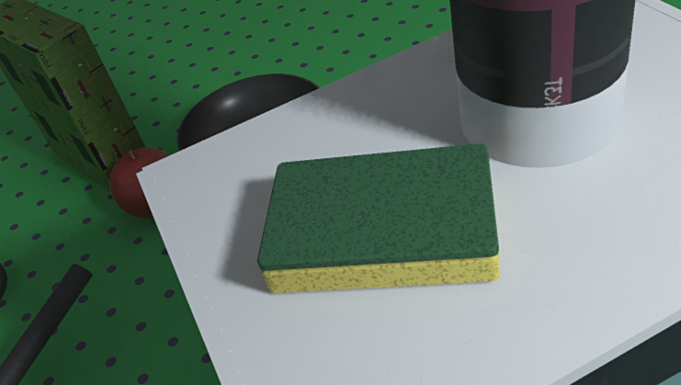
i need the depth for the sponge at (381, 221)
About 12.7 inches
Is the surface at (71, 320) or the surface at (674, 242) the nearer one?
The surface at (674, 242)
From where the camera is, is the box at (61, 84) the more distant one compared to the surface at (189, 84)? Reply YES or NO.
NO
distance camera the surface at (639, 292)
About 11.7 inches
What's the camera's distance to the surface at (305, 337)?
About 12.4 inches
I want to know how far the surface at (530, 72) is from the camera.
About 12.7 inches
